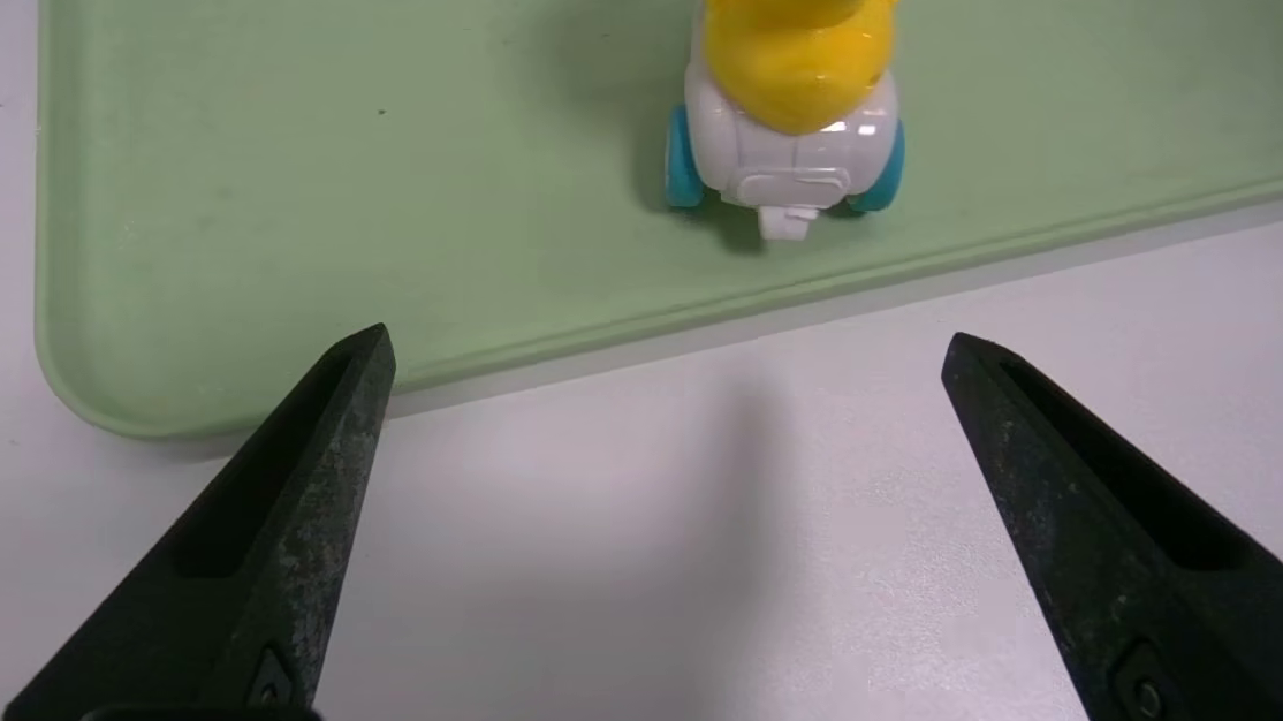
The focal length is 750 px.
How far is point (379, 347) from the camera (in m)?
0.118
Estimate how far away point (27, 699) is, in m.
0.062
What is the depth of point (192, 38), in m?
0.217
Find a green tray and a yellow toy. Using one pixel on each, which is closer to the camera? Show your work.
Green tray: pixel (351, 128), depth: about 20.7 cm
Yellow toy: pixel (787, 128), depth: about 16.0 cm
Compare the depths: 16.0 < 20.7
Closer to the camera: yellow toy
